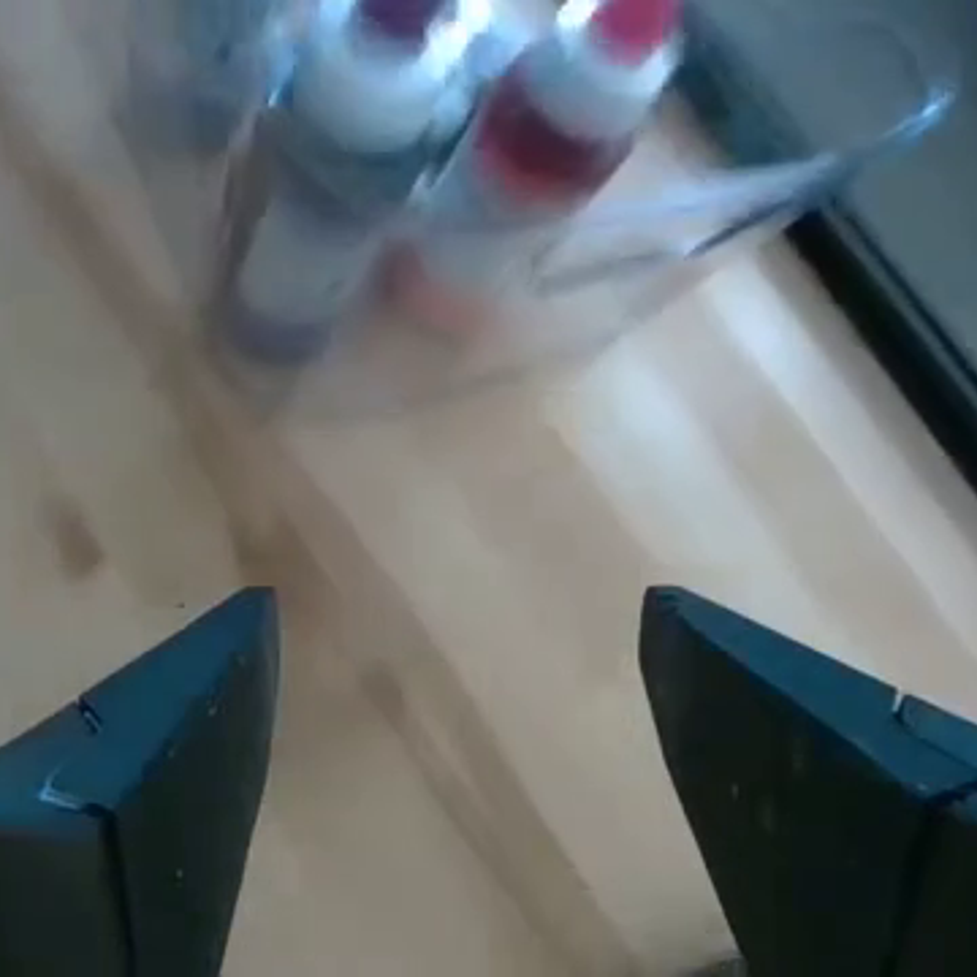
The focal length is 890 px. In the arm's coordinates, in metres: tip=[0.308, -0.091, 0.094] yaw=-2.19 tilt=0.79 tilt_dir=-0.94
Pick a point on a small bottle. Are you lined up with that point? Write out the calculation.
Small bottle: at (343, 150)
Spot straight below the gripper: (298, 736)
Gap right in the image ≈ -0.014 m, after correcting for the viewing angle (in raw pixels, the point is right of the landing spot)
Gap up in the image ≈ 0.099 m
Image right, in the arm's axes = (cos(yaw), sin(yaw)) = (cos(-2.19), sin(-2.19)) = (-0.580, -0.814)
Image up, in the arm's axes = (-sin(yaw), cos(yaw)) = (0.814, -0.580)
Move = gap right × image right + gap up × image up = -0.014 × (-0.580, -0.814) + 0.099 × (0.814, -0.580) = (0.089, -0.046) m
New position = tip + move = (0.308, -0.091) + (0.089, -0.046) = (0.397, -0.137) m
Distance to move = √(0.089² + (-0.046)²) = 0.100 m
Lined up (within 0.02 m)? 0.100 ≥ 0.02, so no
